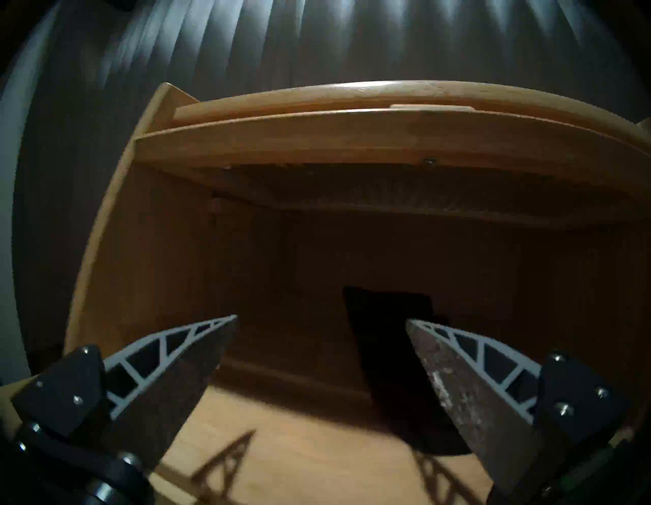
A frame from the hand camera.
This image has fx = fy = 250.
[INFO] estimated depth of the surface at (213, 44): 1.072 metres
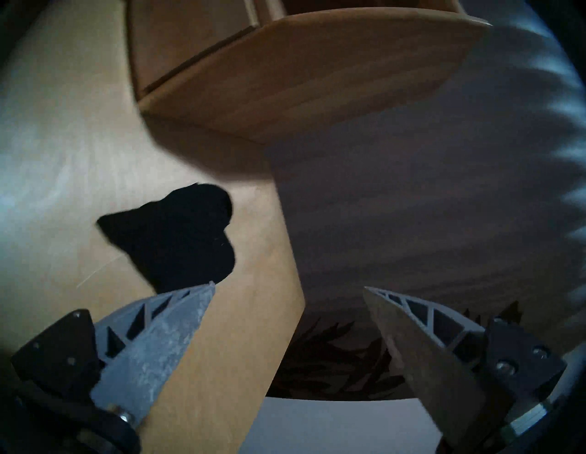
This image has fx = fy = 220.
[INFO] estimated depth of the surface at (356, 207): 1.011 metres
